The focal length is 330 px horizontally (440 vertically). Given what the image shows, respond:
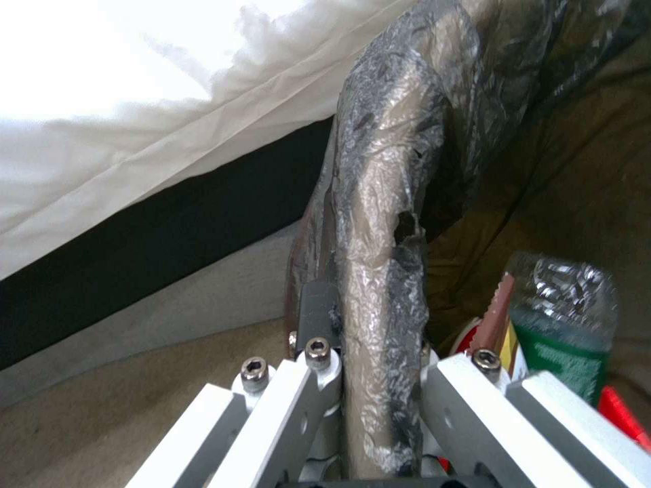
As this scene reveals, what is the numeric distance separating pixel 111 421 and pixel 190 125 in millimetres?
502

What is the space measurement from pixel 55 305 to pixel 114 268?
3.41 inches

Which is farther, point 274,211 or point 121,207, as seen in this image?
point 274,211

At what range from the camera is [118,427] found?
61.4 centimetres

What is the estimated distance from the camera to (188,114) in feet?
1.156

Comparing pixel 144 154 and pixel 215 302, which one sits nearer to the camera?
pixel 144 154

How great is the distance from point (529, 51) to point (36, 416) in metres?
0.871

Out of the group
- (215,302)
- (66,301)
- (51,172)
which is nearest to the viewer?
(51,172)

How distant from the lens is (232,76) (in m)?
0.351

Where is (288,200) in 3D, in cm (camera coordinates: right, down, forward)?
(-5.9, -6.0, 55.7)

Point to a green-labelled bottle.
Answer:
[566, 325]

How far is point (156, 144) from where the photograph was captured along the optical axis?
36.5 cm

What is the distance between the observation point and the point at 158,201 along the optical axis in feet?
1.471

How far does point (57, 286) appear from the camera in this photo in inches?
17.56

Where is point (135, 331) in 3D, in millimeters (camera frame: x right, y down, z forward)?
(-371, 124, 647)

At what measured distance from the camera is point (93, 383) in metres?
0.666

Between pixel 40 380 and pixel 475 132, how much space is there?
33.10 inches

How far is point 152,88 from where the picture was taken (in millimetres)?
332
